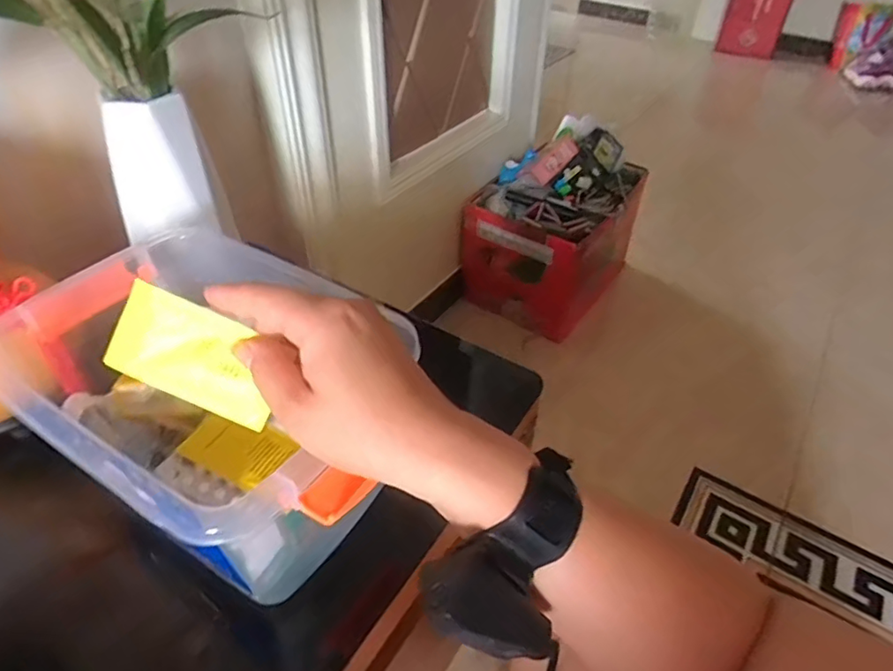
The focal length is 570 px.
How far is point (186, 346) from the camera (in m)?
0.300
